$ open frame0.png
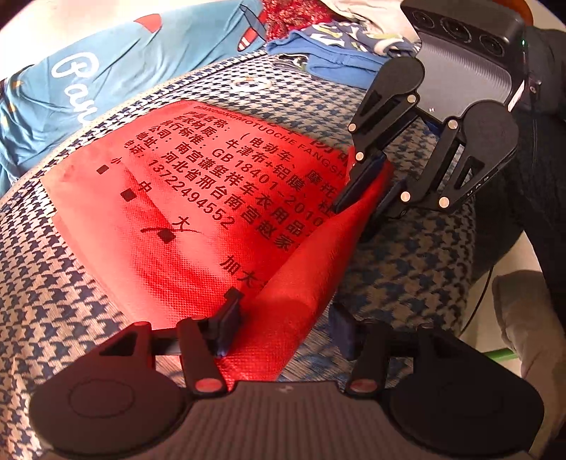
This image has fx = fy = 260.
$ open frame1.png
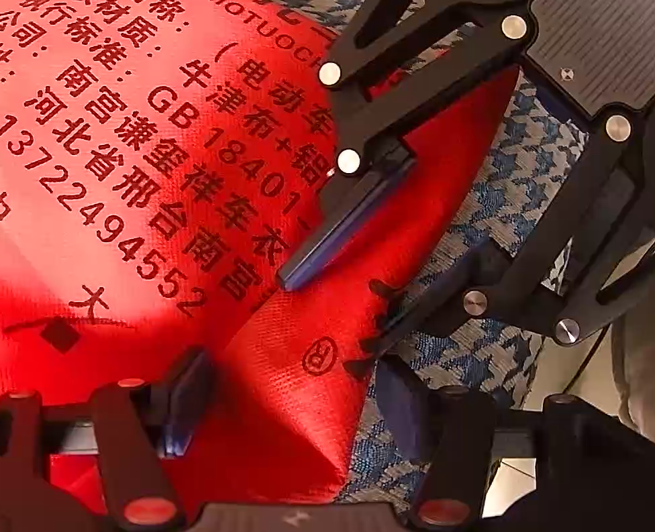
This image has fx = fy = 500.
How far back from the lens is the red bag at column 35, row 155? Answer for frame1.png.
about 131 millimetres
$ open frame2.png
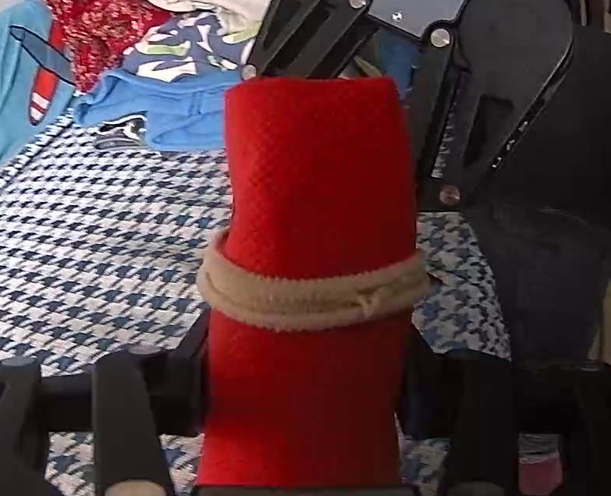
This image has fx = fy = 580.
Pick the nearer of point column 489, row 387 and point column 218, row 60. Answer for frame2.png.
point column 489, row 387
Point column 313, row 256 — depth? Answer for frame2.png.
about 104 millimetres
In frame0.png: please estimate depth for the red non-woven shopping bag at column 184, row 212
about 201 millimetres
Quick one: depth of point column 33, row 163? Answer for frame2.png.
about 629 millimetres
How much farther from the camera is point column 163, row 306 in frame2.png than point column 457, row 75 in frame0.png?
284 millimetres
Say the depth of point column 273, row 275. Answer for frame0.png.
about 184 millimetres
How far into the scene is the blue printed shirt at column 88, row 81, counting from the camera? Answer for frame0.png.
about 280 millimetres
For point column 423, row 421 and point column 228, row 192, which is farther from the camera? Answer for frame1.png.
point column 228, row 192
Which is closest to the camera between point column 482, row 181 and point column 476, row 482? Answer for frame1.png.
point column 476, row 482
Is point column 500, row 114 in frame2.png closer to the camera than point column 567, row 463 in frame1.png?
no
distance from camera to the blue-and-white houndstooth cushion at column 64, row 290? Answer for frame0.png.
about 172 millimetres
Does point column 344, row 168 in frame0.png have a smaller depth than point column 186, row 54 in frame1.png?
no
